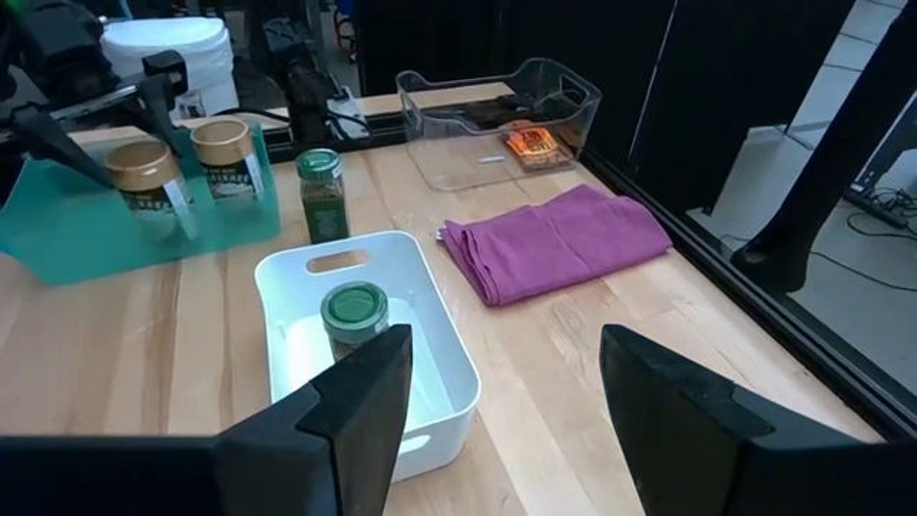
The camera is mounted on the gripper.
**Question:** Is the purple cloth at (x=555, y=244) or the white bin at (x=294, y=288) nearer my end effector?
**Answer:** the white bin

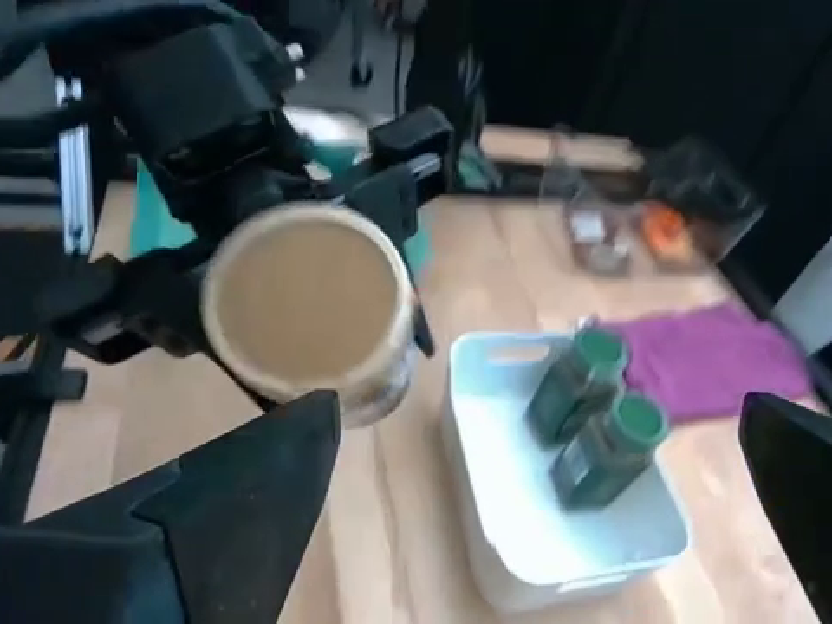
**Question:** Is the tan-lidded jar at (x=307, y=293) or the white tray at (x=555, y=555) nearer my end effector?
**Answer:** the tan-lidded jar

